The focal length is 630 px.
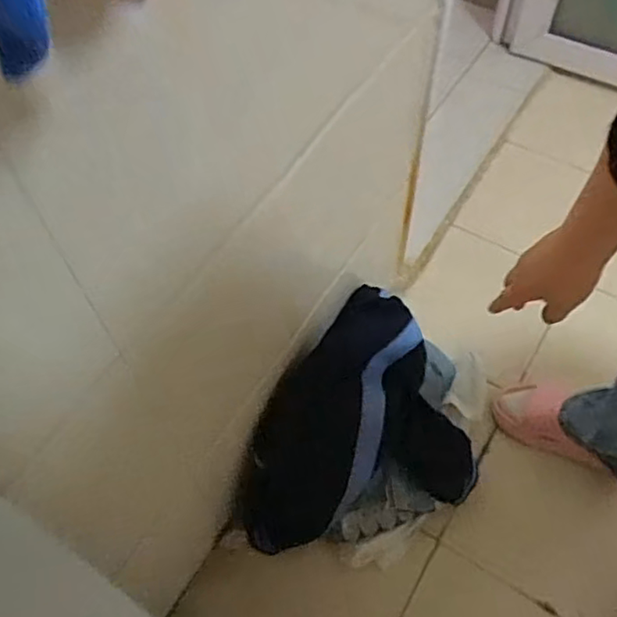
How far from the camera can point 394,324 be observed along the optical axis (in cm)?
93.2

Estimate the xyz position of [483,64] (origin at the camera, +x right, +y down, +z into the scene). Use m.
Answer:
(0.436, -0.606, 1.555)

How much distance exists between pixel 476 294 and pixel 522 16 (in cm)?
74.8

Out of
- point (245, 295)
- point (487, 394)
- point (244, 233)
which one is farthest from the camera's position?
point (487, 394)

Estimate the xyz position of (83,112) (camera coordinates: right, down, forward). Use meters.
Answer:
(-0.132, -0.115, 0.368)

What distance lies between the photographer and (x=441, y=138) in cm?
146.8

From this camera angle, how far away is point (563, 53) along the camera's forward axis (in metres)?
1.567

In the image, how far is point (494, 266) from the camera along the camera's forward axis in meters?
1.349

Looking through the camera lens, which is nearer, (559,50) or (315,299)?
(315,299)

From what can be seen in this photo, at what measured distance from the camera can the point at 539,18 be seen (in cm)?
156.4

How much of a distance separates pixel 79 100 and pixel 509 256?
1144 millimetres

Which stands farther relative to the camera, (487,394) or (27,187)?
(487,394)

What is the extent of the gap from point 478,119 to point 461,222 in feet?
1.032

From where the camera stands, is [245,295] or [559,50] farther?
[559,50]

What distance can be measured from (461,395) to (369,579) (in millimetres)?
320

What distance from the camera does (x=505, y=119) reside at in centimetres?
150.1

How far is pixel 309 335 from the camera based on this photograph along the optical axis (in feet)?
3.050

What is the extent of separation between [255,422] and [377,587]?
320mm

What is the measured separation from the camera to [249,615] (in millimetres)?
924

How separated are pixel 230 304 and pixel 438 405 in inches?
17.62

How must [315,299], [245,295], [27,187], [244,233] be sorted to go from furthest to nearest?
[315,299]
[245,295]
[244,233]
[27,187]

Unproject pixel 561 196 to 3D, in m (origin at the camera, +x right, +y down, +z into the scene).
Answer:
(0.568, -0.251, 1.404)

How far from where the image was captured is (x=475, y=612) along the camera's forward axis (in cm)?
94.4
